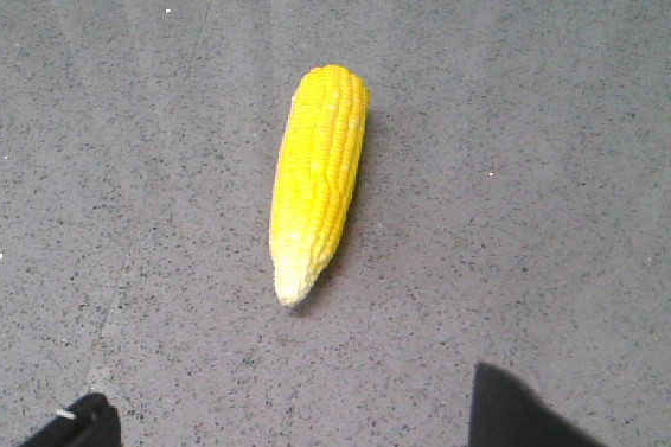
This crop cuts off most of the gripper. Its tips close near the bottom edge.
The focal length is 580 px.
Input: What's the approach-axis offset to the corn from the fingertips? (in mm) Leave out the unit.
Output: 248
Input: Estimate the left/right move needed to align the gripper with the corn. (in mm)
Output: right by 14
